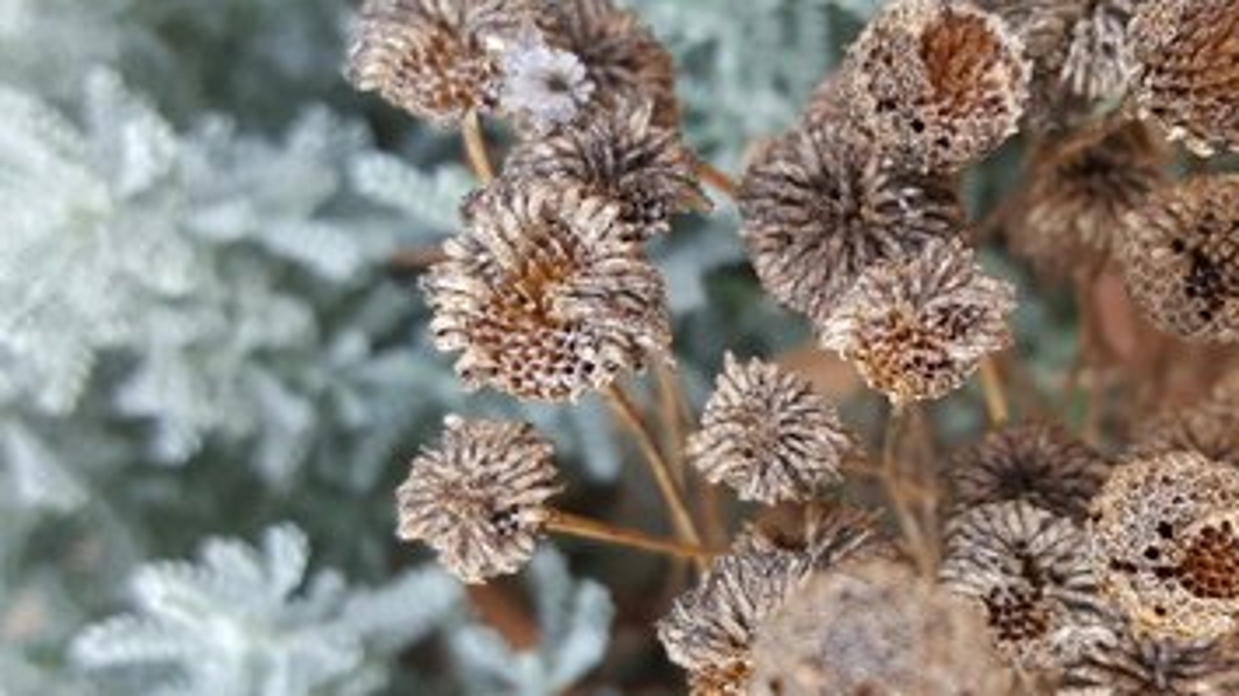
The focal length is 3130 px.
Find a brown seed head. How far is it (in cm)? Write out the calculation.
Pixel: (544, 295)
Opposite edges: (432, 267), (670, 330)
Size in pixels = √((670 − 432)² + (330 − 267)²) = 246 px
Actual size ≈ 1.3 cm
Distance = focal length × actual size / size in pixels = 3130 × 1.3 / 246 = 16.5 cm
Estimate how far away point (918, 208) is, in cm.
16.7
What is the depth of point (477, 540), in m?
0.165
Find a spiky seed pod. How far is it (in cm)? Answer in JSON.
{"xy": [876, 694], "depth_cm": 14.7}
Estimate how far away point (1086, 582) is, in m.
0.163
